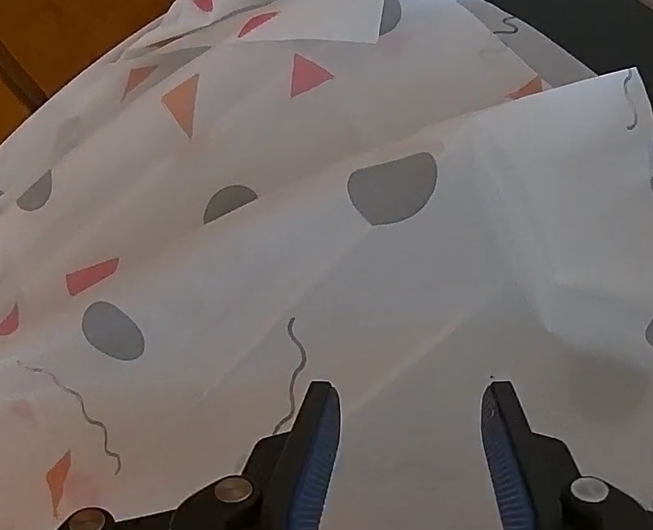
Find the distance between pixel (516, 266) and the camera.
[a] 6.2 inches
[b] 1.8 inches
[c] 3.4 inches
a

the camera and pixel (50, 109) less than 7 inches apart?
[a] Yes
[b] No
b

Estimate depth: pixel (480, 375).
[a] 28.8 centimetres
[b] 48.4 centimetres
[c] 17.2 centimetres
c

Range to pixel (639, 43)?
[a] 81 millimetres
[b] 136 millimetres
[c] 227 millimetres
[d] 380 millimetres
c

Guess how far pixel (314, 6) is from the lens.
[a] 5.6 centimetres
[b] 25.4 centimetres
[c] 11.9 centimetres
b

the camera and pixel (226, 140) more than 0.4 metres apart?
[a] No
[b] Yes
a

